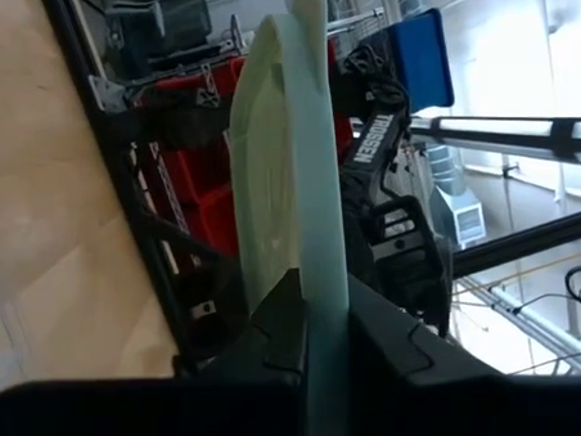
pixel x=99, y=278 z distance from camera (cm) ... 46.8
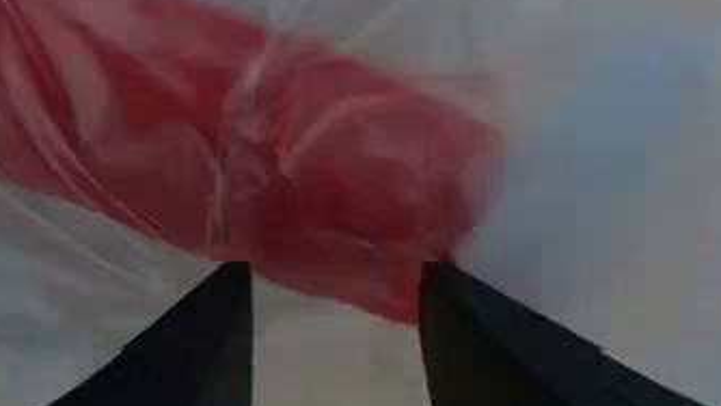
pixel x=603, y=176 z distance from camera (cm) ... 18.7
